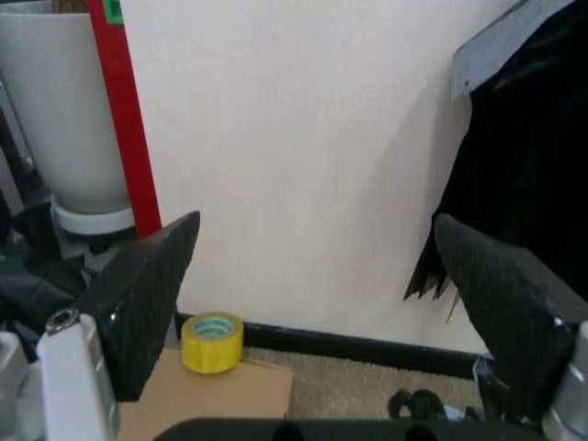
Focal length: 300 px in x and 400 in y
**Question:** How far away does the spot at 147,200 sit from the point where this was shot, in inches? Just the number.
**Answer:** 27.7

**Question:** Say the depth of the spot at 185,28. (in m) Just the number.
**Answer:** 0.434

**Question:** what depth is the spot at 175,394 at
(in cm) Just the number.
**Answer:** 53.1

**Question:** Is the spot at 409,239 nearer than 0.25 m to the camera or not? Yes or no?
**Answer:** no

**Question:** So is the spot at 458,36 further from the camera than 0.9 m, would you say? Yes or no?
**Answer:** no

